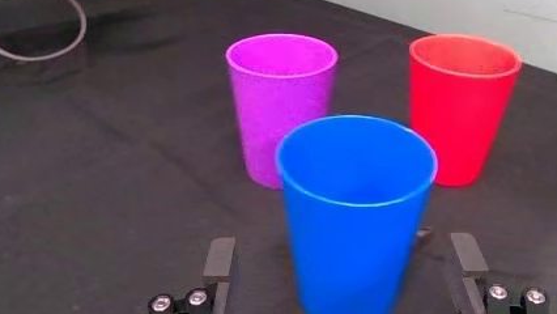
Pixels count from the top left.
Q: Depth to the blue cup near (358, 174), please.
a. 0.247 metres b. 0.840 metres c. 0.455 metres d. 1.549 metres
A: a. 0.247 metres
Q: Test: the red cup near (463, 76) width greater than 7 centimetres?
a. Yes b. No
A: b. No
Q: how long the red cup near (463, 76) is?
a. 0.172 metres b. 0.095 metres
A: b. 0.095 metres
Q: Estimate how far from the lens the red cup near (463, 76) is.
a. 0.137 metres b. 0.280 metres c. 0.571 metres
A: b. 0.280 metres
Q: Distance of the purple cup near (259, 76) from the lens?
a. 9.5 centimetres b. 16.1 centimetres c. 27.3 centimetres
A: c. 27.3 centimetres
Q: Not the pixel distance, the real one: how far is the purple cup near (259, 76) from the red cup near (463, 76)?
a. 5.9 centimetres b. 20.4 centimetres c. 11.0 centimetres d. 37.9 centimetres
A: c. 11.0 centimetres
